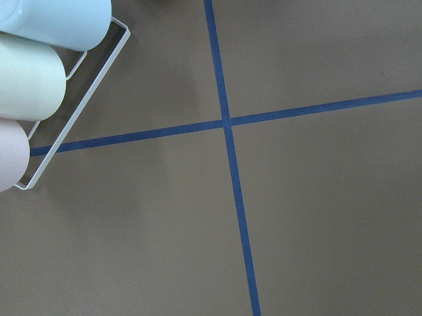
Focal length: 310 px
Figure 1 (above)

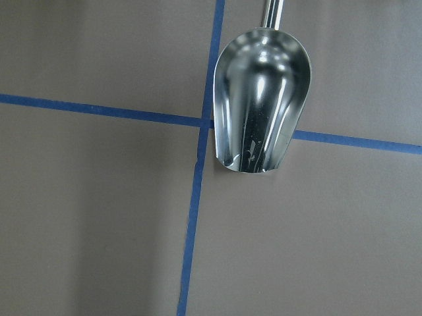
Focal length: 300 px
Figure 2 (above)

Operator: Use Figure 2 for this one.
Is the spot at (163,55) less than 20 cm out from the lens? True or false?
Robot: false
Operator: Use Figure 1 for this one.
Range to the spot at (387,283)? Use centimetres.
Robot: approx. 38.9 cm
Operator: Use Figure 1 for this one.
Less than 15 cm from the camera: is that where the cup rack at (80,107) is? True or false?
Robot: false
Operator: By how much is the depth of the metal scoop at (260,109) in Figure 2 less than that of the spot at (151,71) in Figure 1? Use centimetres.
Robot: 6.6 cm
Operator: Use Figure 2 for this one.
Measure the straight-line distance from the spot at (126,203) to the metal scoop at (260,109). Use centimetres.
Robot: approx. 17.9 cm
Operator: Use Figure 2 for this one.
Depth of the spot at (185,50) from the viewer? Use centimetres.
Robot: approx. 34.1 cm
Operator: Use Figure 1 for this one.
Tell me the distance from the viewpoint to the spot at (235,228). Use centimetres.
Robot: approx. 38.2 cm
